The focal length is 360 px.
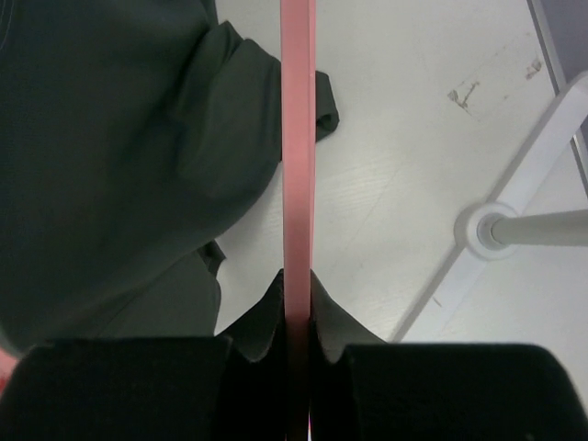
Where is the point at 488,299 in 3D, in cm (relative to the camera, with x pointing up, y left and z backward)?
(-7.7, -19.6, -37.6)

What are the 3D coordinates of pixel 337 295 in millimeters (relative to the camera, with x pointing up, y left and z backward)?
(-73, -38, -383)

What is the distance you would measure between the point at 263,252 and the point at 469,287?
213mm

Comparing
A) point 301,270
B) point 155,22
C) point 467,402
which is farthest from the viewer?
point 155,22

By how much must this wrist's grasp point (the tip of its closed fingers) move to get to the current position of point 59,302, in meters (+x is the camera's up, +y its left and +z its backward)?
(-0.016, 0.105, -0.008)

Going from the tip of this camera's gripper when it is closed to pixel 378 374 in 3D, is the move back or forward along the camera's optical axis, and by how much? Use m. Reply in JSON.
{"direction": "back", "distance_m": 0.117}

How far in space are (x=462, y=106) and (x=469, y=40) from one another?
7.2cm

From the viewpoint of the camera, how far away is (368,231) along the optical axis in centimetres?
38.4

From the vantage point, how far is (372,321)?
14.99 inches

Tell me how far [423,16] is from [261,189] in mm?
259

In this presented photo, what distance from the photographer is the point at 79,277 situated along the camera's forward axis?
0.171 meters

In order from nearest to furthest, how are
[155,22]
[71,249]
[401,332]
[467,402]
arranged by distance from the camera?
[467,402] < [71,249] < [155,22] < [401,332]

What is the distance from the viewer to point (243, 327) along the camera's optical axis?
0.089 meters

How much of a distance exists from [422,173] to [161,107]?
0.264 meters

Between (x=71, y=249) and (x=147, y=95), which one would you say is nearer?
(x=71, y=249)

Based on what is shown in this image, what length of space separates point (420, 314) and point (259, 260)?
0.571 feet

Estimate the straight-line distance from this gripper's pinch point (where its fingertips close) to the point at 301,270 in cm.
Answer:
5.4

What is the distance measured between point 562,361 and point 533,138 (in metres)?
0.234

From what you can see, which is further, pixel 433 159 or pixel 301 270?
pixel 433 159

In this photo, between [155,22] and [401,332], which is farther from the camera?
[401,332]

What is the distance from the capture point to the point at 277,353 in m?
0.072

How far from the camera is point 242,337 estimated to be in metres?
0.082

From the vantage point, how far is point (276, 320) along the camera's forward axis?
0.309 ft

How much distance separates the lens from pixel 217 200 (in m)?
0.329

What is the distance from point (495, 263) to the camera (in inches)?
14.84

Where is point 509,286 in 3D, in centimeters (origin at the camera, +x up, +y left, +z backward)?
(-6.3, -21.8, -37.6)

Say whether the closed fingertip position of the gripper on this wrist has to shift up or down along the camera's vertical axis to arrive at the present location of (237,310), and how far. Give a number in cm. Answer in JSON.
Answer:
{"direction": "down", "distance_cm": 7.2}
